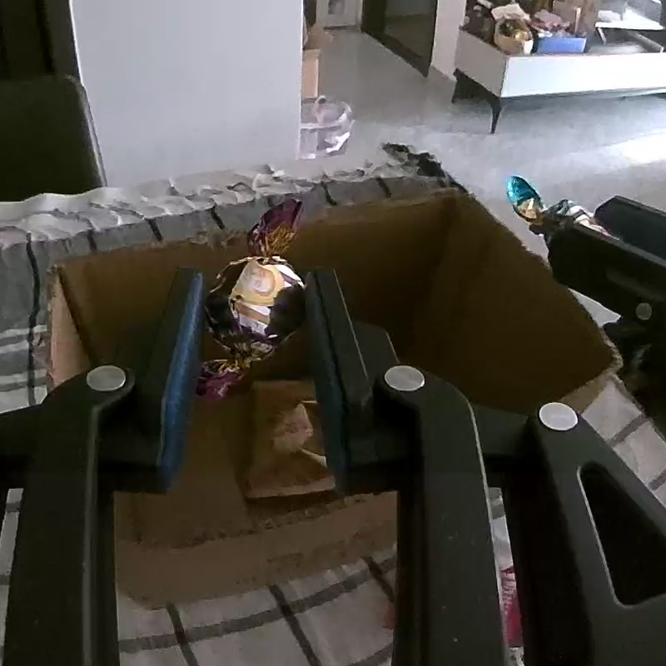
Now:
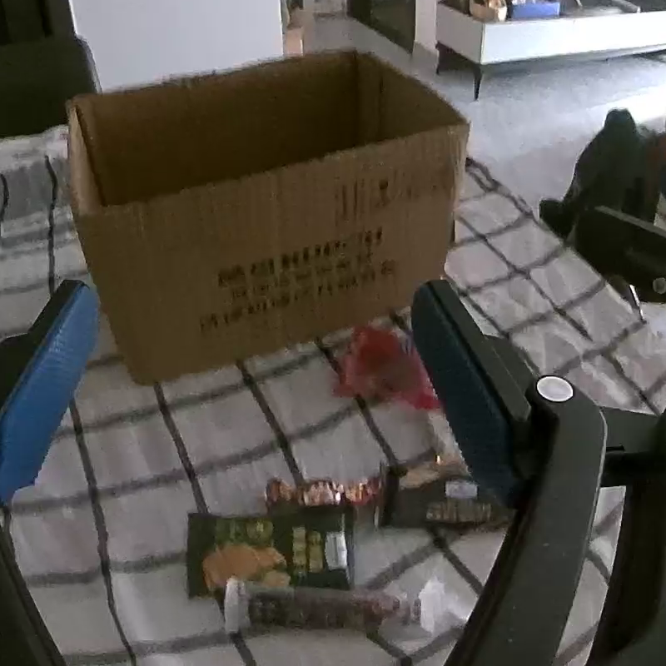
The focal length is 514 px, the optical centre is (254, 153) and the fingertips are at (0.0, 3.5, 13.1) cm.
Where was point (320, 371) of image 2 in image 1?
[369, 597]
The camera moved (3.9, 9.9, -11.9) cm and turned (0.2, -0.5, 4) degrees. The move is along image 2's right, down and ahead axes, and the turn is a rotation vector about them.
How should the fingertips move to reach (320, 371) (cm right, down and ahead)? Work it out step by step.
Same point in image 1: (369, 597)
Lens distortion: too large to triangulate
Depth ~ 31.7 cm
Right of the camera ~ 4.4 cm
Down from the camera ~ 14.5 cm
From the fingertips = (right, down, depth) - fingertips = (4.4, 14.5, 31.7) - (0.0, 3.5, 13.1) = (4.4, 11.0, 18.6) cm
If I closed now, would that point be between the fingertips? no
